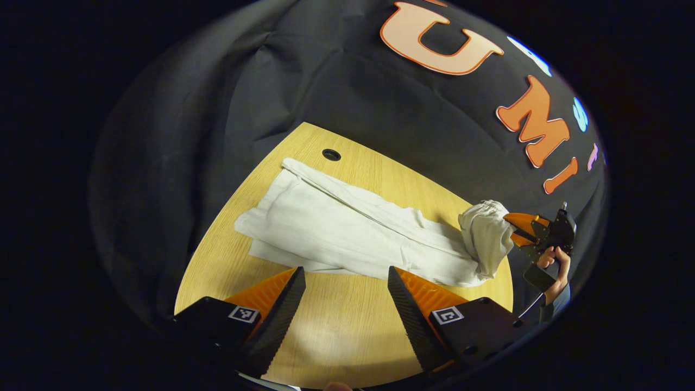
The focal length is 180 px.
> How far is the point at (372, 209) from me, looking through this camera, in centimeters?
38.5 centimeters from the camera.
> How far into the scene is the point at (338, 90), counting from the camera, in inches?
Its depth is about 18.4 inches.
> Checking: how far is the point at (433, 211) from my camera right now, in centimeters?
The point at (433, 211) sits about 50.8 centimeters away.
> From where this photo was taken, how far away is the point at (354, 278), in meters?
Close to 0.263 meters.
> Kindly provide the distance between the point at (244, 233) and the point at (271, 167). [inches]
The distance is about 7.5 inches.
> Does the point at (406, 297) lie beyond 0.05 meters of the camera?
Yes
